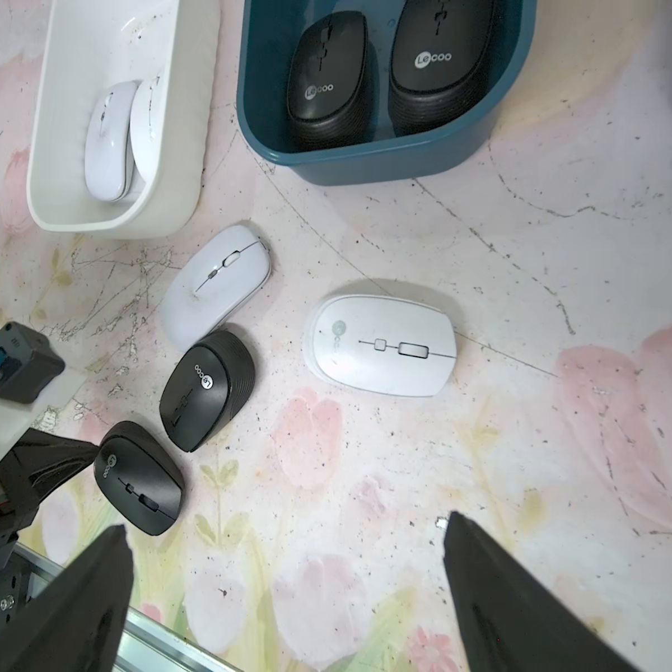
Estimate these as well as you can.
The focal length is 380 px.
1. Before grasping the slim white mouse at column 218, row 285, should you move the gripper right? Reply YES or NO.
NO
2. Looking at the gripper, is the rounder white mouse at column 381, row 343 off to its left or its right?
Right.
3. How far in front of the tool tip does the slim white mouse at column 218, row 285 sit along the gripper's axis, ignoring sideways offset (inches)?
About 8.3 in.
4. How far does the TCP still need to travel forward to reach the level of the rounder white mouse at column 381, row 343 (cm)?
Roughly 13.8 cm ahead of the tips.
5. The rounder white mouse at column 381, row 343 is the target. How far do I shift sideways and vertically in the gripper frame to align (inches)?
Move the gripper 2.2 in right and 0.8 in down.
